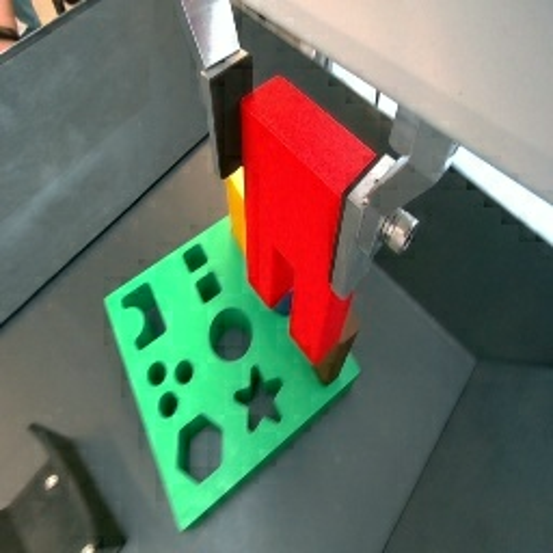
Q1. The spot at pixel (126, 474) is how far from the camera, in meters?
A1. 0.395 m.

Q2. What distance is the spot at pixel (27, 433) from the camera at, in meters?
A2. 0.412 m.

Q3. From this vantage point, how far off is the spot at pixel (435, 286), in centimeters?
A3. 43.9 cm.

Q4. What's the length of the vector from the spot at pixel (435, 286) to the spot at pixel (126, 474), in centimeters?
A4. 42.2 cm.

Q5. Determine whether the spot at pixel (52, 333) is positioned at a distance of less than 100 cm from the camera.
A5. Yes.

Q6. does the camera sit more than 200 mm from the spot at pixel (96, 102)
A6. Yes.

